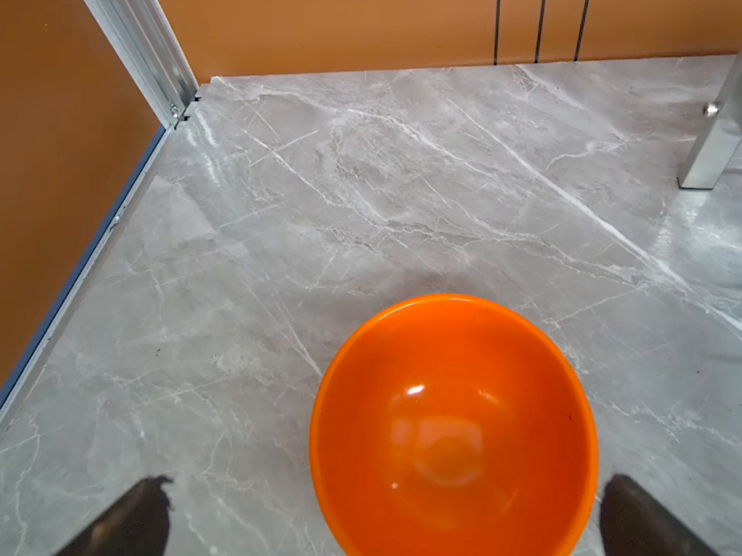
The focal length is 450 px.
how far left or right do the fingers have to go to be in line with the orange bowl at x=453, y=458
Use metres. 0.030 m to the right or so.
How much further along its pointing direction must the tool tip go to reach the level of the orange bowl at x=453, y=458 in metres? 0.078 m or so.
